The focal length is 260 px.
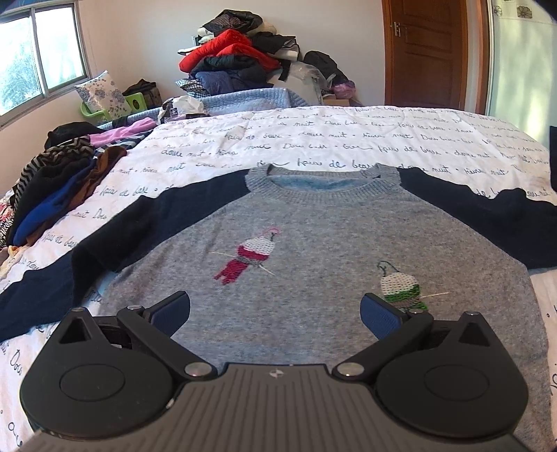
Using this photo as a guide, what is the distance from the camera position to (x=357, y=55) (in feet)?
6.147

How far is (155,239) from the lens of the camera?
281 millimetres

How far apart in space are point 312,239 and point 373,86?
96.44 inches

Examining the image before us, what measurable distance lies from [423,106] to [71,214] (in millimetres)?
2787

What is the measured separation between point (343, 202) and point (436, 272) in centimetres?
13.2

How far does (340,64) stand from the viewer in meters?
1.961

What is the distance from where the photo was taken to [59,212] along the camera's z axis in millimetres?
366

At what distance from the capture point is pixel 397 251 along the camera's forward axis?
0.225m

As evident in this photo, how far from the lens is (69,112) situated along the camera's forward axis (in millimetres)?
1518

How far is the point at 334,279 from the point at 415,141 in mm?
364

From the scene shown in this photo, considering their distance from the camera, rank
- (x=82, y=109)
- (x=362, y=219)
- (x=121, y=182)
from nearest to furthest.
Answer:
(x=362, y=219) < (x=121, y=182) < (x=82, y=109)

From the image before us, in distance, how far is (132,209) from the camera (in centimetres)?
30.6

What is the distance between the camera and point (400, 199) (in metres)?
0.280

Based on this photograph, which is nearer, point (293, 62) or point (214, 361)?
point (214, 361)

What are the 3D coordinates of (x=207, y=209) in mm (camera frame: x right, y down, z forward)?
(-83, -29, 313)

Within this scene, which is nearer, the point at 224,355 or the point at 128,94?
the point at 224,355

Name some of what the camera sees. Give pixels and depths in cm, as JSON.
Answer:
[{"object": "grey knit sweater", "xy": [313, 250], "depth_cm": 24.0}]

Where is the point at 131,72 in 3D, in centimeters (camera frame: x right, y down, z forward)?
(-157.5, -176.7, 212.3)
